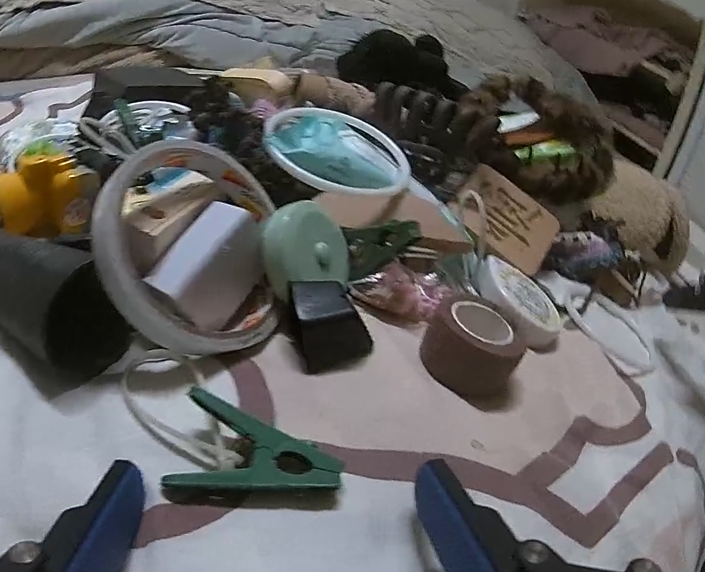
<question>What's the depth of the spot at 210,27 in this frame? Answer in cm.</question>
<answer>~67.5 centimeters</answer>
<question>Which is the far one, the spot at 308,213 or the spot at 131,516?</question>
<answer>the spot at 308,213</answer>
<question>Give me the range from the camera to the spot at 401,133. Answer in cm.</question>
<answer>~27.4 centimeters</answer>
